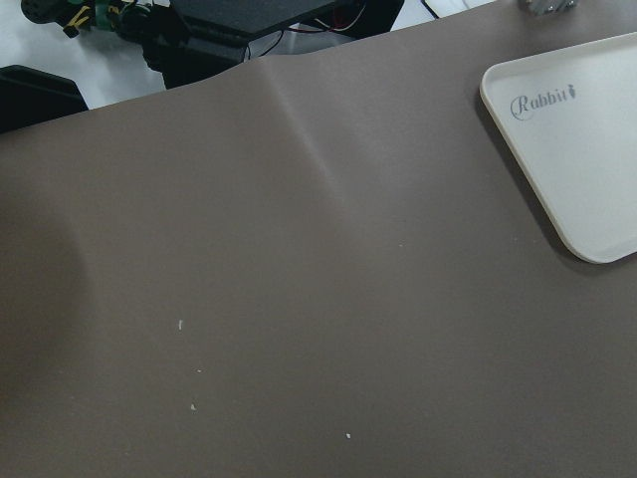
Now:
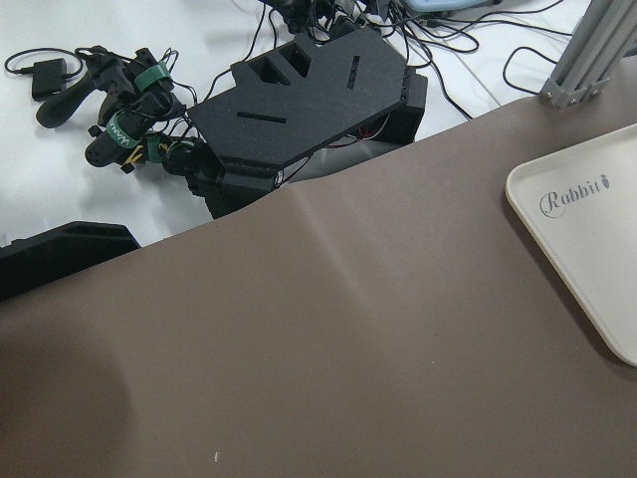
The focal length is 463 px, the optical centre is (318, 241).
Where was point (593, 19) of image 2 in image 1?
out of view
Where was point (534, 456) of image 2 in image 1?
[487, 335]
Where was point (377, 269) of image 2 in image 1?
[349, 153]
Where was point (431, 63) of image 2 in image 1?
out of view
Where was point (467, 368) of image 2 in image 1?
[431, 254]
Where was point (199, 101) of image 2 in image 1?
out of view
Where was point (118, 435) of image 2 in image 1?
[69, 300]
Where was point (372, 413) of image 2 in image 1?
[338, 290]
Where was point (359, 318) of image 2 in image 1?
[329, 200]
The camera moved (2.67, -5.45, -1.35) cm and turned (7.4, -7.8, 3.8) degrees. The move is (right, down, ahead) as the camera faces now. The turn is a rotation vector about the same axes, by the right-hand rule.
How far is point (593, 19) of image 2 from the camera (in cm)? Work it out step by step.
Match in image 1: out of view, so can't triangulate
Depth ~ 43.6 cm
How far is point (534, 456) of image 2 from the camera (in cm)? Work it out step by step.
Match in image 1: (487, 335)
Lens distortion: small
Without the rotation = (487, 335) rotated by (-7.4, 7.8, -3.8) degrees = (579, 393)
Parallax in y = 393 - 456 = -63 px
Pixels from centre = 393 - 241 = 152 px
Depth = (focal length * move down - pixels from centre * move ahead) / parallax = (463 * (-5.45) - 152 * (-1.35)) / (-63) = (-2523.35 - (-205.2)) / (-63) = -2318.15 / (-63) = 36.8 cm
